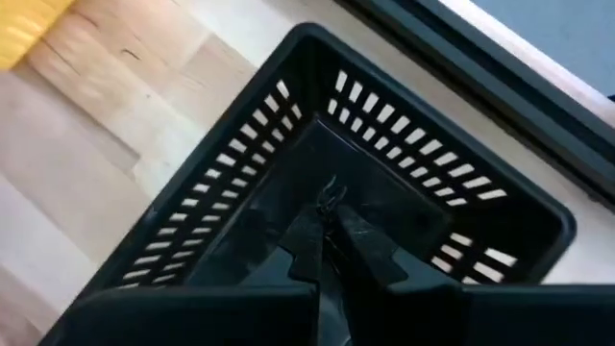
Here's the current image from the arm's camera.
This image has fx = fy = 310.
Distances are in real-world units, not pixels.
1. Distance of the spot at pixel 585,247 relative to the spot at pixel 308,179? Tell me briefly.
Around 13.5 centimeters, point to point.
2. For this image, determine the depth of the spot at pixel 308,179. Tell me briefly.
Depth: 15.4 centimeters.
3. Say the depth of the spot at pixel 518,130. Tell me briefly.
That's 14.7 centimeters.
